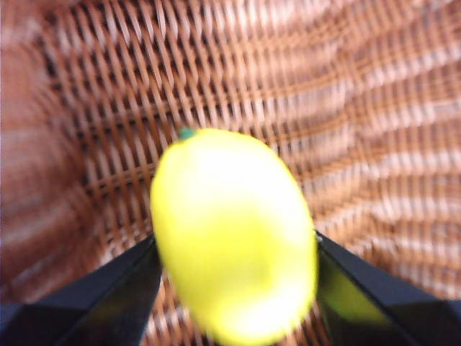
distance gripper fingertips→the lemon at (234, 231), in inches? 1.2
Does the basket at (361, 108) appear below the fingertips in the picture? no
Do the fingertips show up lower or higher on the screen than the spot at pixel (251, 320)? higher
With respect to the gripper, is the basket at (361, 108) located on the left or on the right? right
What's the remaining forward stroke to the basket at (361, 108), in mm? 59
